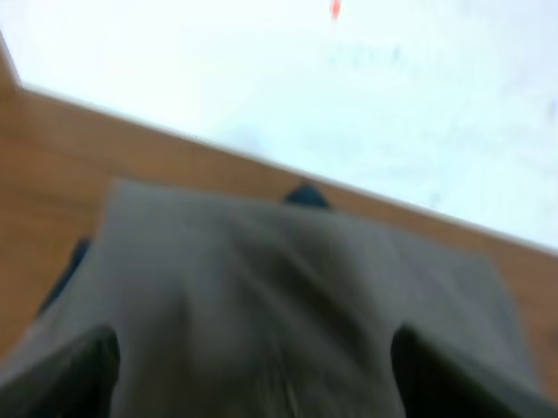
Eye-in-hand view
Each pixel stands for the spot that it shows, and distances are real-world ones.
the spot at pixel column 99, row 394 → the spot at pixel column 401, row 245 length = 22 cm.
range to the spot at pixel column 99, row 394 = 8 cm.
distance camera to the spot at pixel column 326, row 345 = 22 cm.
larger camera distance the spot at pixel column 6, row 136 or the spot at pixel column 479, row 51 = The spot at pixel column 6, row 136.
